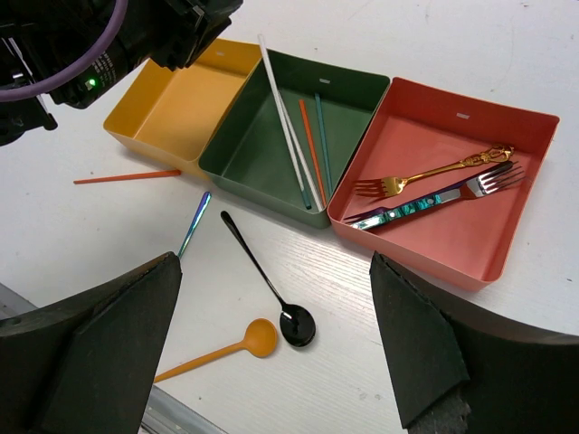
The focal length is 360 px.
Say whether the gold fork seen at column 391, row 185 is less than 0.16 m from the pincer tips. nope
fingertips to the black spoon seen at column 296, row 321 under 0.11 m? nope
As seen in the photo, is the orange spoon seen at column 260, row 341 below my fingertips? yep
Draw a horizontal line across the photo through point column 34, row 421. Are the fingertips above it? yep
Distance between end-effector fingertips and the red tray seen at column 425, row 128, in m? about 0.393 m
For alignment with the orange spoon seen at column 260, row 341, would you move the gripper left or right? left
